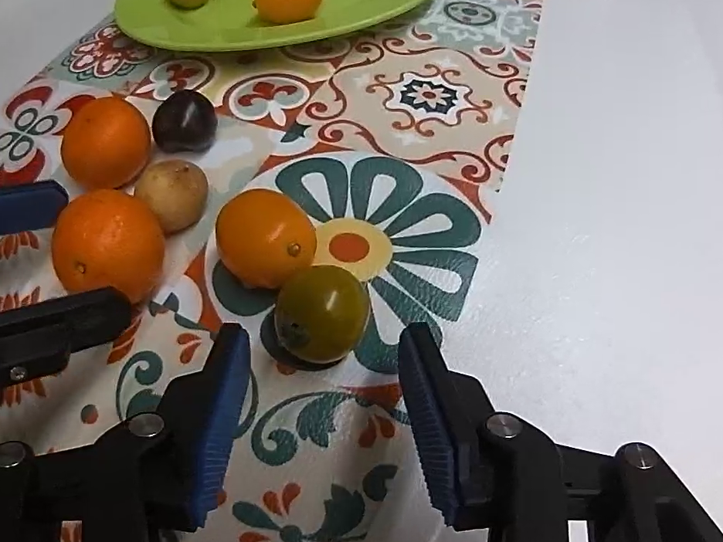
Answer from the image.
Input: Given the dark fruit at 185,123 and the green fruit at 323,307, return the one farther from the camera.
Output: the dark fruit
Input: Let me know whether the green fruit at 323,307 exceeds 0.05 meters in width. Write 1 for yes and 0 for no.
Output: 0
Input: Roughly how far is the dark fruit at 185,123 from the green fruit at 323,307 in the actual scene?
Output: approx. 0.105 meters
